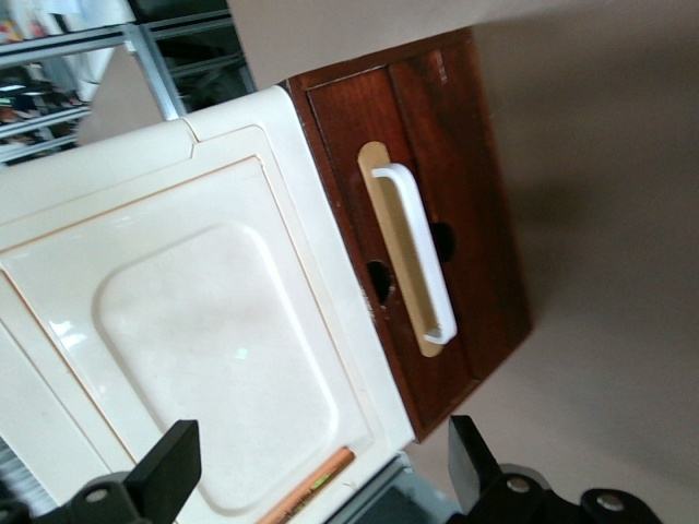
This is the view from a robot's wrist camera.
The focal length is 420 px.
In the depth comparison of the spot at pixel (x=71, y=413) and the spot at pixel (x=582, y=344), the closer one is the spot at pixel (x=71, y=413).
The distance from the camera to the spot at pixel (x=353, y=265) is 34.3 cm.
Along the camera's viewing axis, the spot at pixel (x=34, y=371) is 22.9 cm out.
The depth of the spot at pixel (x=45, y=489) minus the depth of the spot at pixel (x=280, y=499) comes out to -9.0 cm.
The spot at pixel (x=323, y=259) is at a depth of 32.6 cm.
